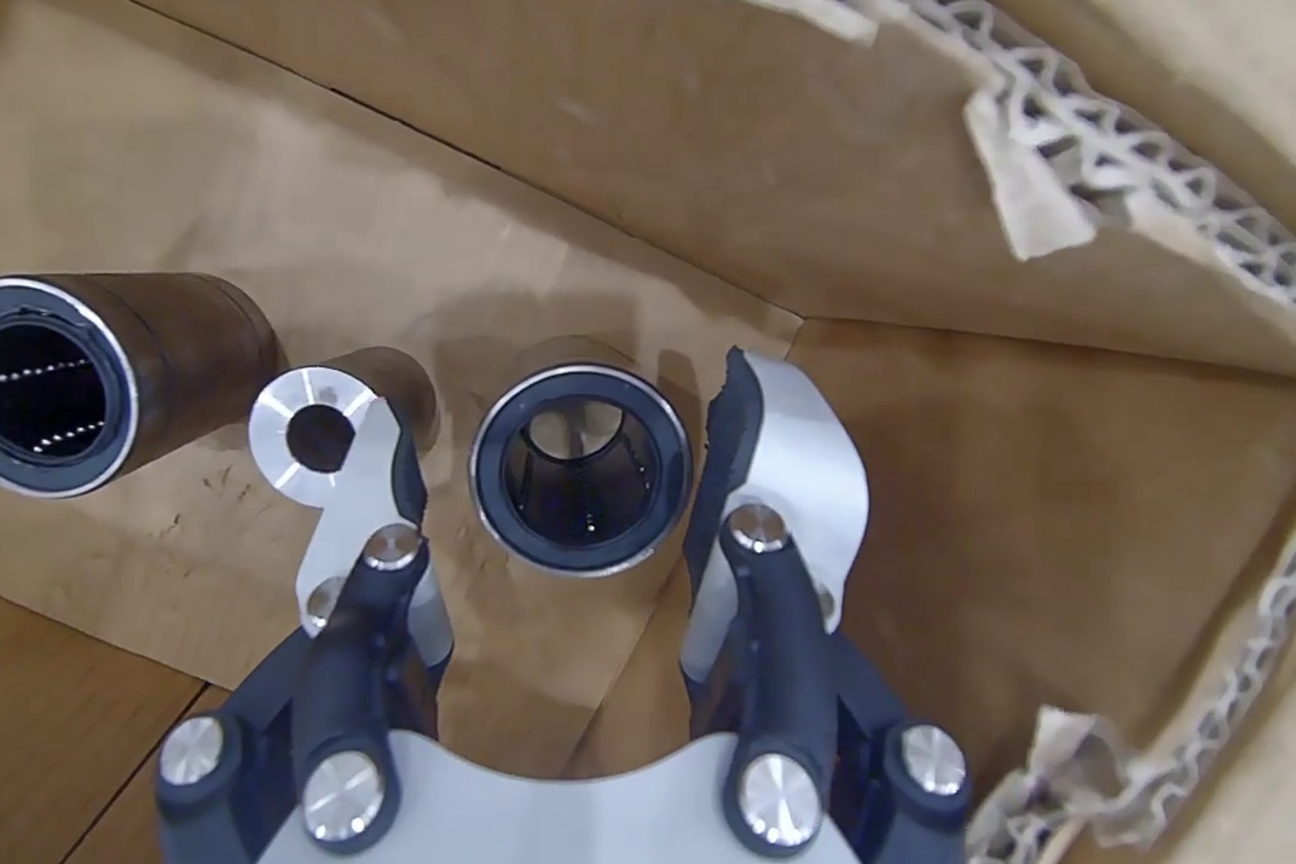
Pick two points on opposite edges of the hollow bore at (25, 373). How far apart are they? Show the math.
True size ~ 3.3 cm
Edge pixels: (5, 326), (61, 458)
Size in pixels = sqrt((61 - 5)**2 + (458 - 326)**2) = 143 px
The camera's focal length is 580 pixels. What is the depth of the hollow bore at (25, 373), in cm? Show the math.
Distance from the camera = focal length * true size / size in pixels = 580 * 3.3 / 143 = 13.4 cm
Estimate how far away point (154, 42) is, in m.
0.168
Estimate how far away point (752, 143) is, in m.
0.073
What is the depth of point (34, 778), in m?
0.154
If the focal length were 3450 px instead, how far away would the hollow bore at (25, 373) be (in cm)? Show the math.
Distance from the camera = focal length * true size / size in pixels = 3450 * 3.3 / 143 = 79.6 cm
